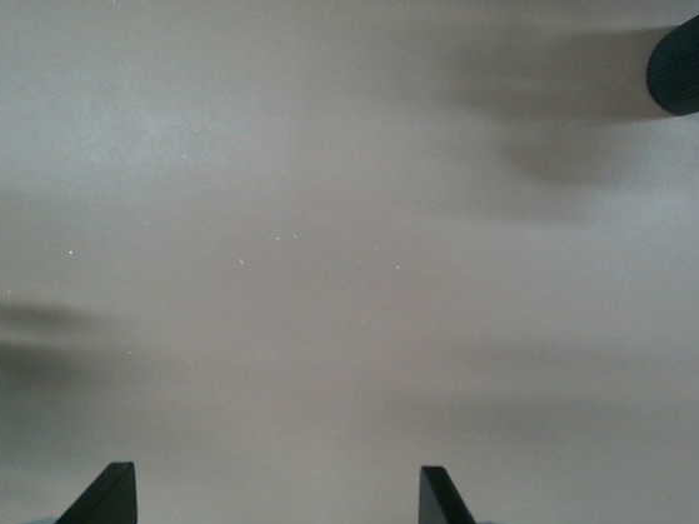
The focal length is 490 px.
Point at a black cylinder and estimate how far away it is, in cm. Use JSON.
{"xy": [680, 64], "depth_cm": 47.1}
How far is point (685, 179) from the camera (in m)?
0.56
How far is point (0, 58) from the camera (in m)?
0.58
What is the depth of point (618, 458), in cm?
62.5
